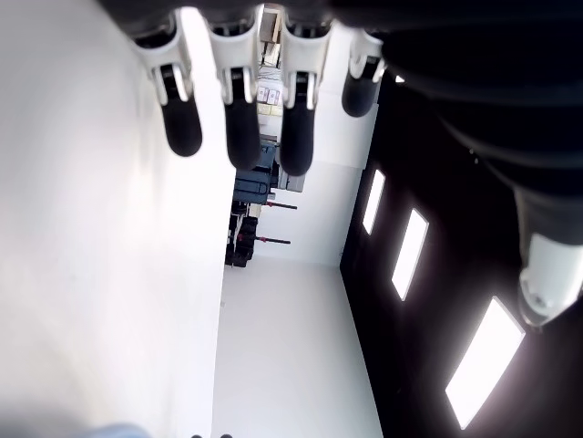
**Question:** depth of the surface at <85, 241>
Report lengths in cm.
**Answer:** 7.9 cm.

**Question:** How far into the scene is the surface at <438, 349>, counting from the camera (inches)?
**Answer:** 110.5 in.

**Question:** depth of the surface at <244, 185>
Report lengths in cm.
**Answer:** 352.8 cm.

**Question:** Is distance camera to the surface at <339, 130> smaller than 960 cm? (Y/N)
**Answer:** Y.

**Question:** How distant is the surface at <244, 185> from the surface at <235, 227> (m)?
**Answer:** 0.535 m.

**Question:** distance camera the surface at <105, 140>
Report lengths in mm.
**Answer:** 82 mm.

